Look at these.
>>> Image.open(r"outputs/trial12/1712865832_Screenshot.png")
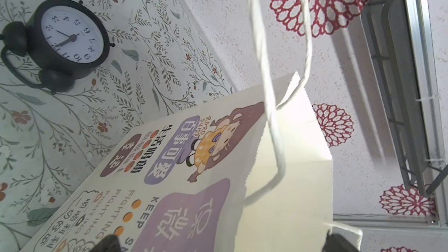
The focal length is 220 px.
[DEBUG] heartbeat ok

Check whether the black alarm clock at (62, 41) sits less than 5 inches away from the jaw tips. No
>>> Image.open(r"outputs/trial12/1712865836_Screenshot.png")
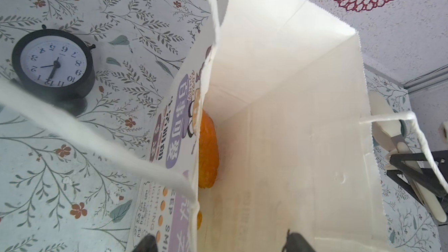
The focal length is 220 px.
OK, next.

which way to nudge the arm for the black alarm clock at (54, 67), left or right left
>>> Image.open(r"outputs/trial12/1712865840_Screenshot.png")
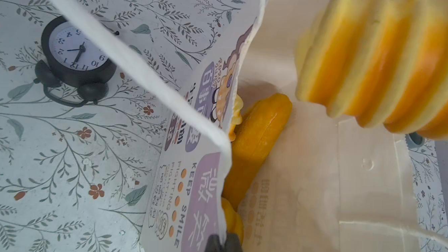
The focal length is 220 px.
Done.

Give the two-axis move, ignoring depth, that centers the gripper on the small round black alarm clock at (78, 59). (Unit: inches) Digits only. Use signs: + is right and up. [-7.6, 0.8]
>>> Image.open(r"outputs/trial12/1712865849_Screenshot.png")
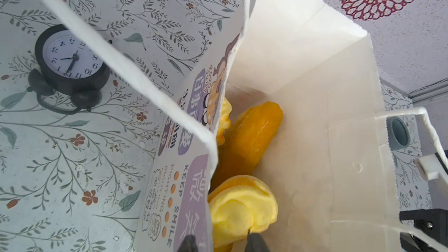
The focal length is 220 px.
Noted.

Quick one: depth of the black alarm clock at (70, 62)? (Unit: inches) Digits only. 12.2
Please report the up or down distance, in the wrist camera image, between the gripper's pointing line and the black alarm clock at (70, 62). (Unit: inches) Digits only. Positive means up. 0.5
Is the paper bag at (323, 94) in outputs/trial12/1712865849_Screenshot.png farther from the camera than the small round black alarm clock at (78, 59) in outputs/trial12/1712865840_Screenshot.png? No
